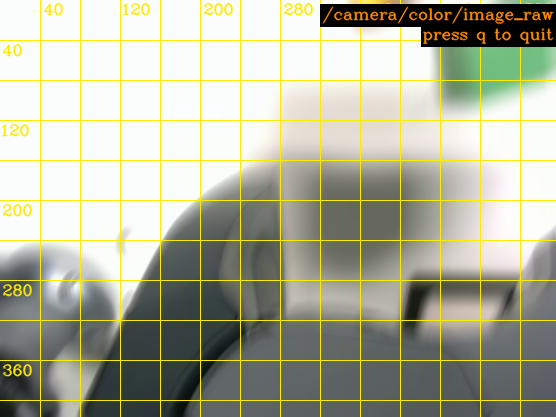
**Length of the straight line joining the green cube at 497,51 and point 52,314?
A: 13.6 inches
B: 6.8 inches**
A: 13.6 inches

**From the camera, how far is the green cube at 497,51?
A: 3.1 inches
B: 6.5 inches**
B: 6.5 inches

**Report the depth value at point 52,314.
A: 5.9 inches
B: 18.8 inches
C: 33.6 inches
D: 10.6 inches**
D: 10.6 inches

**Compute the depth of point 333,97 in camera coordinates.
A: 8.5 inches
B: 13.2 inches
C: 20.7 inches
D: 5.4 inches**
A: 8.5 inches

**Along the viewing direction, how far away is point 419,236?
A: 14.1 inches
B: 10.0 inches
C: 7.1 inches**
B: 10.0 inches

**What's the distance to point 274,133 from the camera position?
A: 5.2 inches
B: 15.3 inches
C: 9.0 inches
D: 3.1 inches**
C: 9.0 inches

